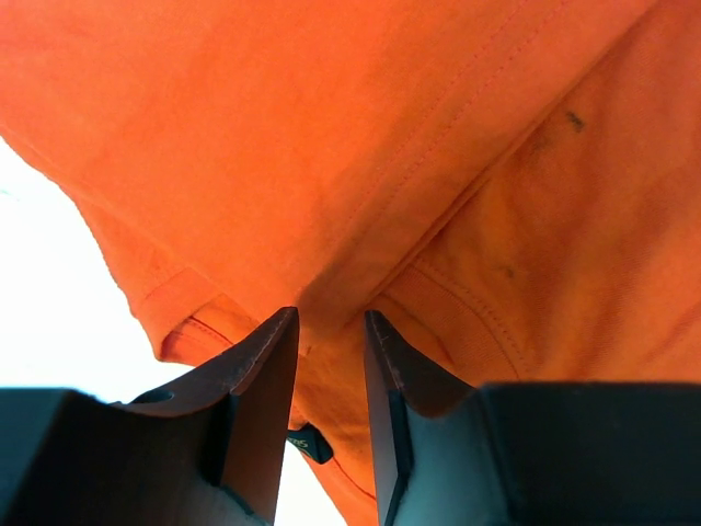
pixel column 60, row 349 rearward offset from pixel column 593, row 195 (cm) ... 12
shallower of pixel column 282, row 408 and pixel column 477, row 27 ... pixel column 477, row 27
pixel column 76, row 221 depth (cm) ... 19
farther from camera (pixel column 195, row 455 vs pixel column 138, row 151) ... pixel column 138, row 151
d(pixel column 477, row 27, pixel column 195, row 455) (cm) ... 11
